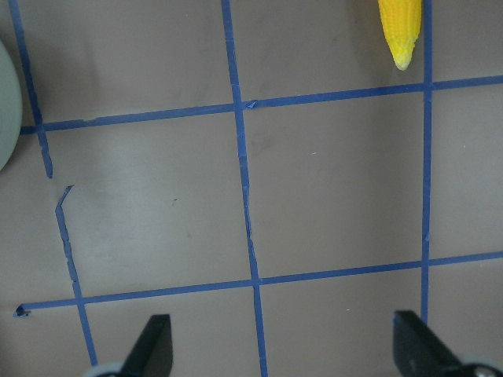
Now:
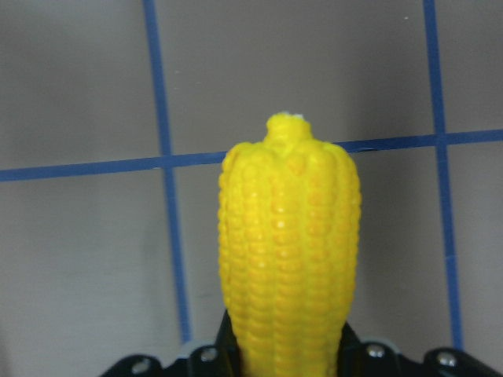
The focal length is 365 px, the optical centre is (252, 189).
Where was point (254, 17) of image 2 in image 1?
out of view
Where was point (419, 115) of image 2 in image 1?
out of view
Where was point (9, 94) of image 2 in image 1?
out of view
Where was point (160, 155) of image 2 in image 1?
out of view
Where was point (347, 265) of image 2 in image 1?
moved
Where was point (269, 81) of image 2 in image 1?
out of view
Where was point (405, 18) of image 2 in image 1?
out of view
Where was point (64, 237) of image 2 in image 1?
out of view
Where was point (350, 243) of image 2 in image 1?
moved
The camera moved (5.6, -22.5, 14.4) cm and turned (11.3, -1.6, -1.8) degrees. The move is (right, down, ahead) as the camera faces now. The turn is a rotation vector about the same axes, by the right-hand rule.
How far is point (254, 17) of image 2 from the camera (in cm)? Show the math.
Match in image 1: out of view, so can't triangulate
Estimated depth ≈ 29.6 cm
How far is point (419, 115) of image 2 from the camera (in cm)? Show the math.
Match in image 1: out of view, so can't triangulate
Estimated depth ≈ 30.3 cm
